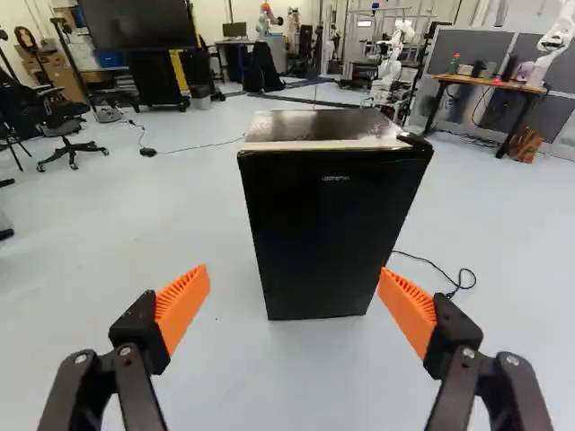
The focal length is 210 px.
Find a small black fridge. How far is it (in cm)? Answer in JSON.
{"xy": [329, 228], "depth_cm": 65.4}
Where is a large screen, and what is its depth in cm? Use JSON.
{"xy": [139, 25], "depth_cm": 298.5}
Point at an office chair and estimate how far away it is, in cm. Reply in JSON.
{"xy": [66, 126], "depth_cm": 207.0}
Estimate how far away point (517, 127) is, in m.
2.348
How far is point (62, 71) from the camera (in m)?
3.696
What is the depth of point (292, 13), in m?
5.965
